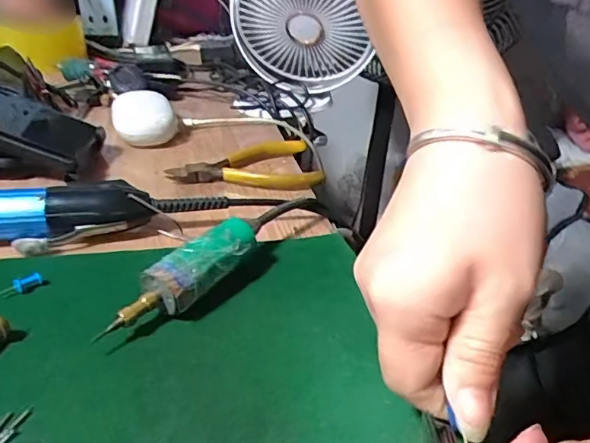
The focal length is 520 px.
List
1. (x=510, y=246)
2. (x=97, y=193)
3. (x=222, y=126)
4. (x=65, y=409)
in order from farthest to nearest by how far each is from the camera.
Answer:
(x=222, y=126) > (x=97, y=193) > (x=65, y=409) > (x=510, y=246)

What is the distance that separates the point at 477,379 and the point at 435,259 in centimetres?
4.3

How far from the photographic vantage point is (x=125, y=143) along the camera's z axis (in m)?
0.466

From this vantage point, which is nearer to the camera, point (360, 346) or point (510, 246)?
point (510, 246)

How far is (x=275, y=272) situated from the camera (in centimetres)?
30.8

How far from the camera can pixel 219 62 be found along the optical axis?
2.294ft

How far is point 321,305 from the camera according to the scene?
283 mm

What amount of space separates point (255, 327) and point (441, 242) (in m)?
0.121

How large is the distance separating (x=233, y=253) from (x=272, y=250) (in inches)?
1.88

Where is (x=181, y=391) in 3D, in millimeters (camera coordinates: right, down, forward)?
(-49, 74, 226)

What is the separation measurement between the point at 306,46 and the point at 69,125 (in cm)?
26.3

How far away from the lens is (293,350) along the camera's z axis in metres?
0.253

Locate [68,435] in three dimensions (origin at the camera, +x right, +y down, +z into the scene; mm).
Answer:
(-89, 84, 206)

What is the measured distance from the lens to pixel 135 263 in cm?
31.1

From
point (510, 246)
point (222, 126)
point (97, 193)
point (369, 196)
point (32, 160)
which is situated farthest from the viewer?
point (369, 196)

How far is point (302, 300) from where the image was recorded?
0.942 ft

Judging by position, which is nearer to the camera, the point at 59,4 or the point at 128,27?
the point at 59,4

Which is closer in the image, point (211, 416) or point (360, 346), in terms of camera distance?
point (211, 416)

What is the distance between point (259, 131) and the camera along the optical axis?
1.744 ft

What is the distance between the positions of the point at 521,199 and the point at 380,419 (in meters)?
0.107

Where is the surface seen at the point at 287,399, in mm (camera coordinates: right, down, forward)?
(-3, 77, 226)

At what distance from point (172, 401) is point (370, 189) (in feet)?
3.425

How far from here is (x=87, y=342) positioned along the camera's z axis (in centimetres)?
25.1
